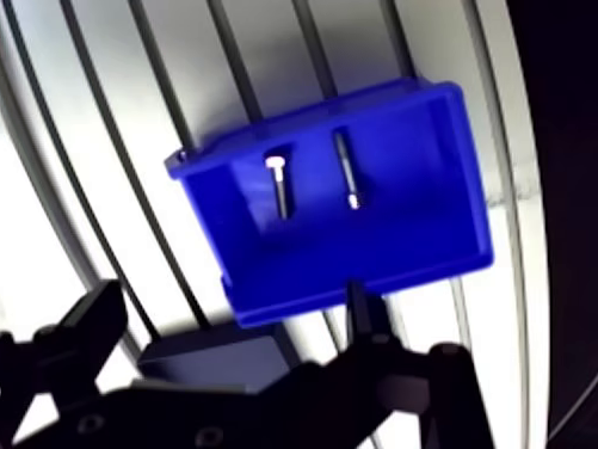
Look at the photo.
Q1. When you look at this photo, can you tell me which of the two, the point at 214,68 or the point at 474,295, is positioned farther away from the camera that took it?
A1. the point at 474,295

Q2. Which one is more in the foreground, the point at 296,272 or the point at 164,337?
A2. the point at 296,272

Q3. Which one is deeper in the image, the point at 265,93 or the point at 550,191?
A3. the point at 550,191

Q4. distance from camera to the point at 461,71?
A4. 10.3 in

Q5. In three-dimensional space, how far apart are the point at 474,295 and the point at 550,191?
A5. 42.2 in

